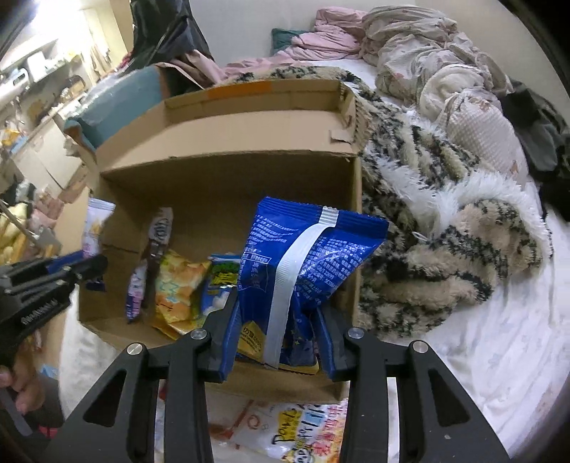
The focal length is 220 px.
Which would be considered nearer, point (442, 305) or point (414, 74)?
point (442, 305)

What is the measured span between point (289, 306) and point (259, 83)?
30.4 cm

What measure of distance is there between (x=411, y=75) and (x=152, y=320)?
2.672ft

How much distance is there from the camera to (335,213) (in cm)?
10.1

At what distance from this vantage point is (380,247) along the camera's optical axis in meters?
0.210

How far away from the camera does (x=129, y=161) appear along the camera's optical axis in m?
0.190

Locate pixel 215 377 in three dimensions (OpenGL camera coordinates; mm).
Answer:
(-21, -48, -62)

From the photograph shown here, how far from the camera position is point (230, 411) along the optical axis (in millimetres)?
178

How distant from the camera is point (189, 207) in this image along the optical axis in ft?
0.897

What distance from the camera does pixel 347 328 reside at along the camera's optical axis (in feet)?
0.259

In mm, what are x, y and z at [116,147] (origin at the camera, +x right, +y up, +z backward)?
(-209, 116, -213)

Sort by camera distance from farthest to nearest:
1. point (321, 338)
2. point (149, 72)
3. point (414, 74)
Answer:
1. point (149, 72)
2. point (414, 74)
3. point (321, 338)

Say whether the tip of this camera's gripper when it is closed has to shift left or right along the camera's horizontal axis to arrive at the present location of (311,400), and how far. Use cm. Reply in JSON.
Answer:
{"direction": "right", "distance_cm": 2.4}

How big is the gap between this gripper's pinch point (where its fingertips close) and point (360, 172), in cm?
10.2

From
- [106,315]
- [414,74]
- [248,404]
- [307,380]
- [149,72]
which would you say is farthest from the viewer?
[149,72]

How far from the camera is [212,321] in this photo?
0.283 ft

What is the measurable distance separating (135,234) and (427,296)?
14.12 inches

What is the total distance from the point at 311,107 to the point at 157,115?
24.4cm

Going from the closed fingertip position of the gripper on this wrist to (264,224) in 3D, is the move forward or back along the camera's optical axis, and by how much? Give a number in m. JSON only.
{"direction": "back", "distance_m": 0.020}

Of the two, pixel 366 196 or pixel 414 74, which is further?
pixel 414 74

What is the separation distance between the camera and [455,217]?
0.547ft

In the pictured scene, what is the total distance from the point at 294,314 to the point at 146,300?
0.227 metres

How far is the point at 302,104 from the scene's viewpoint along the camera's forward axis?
10.59 inches

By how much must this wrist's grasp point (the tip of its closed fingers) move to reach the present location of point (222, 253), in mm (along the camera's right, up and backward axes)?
(-64, 18, -123)

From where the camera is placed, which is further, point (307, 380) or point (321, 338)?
point (307, 380)

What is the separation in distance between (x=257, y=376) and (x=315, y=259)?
128mm

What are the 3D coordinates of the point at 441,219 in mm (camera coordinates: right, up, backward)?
(164, 17, -172)
